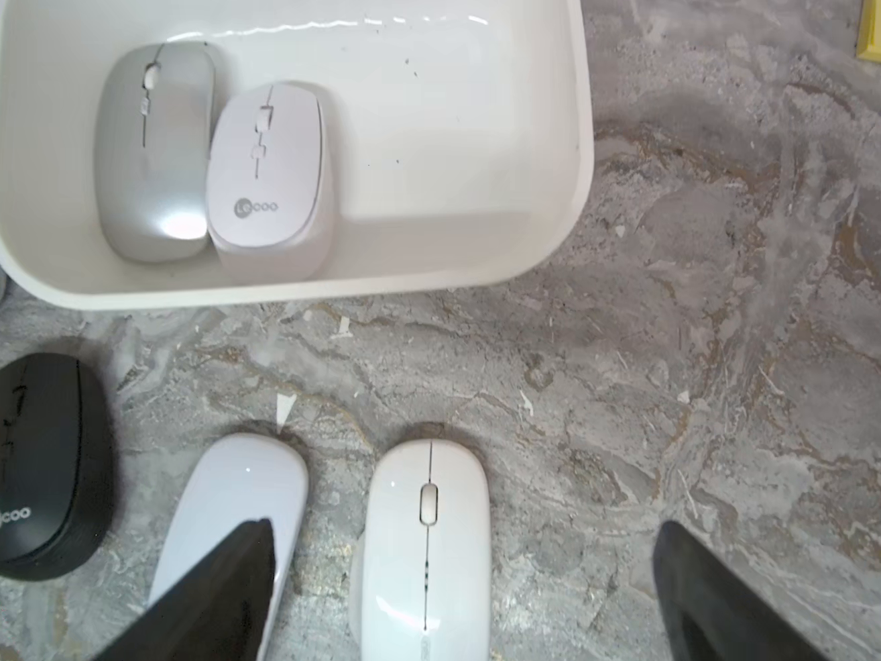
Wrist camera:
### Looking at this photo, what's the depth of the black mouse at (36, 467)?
About 204 millimetres.

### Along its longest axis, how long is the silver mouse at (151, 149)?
About 107 millimetres.

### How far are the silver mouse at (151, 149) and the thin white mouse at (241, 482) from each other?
About 159 millimetres.

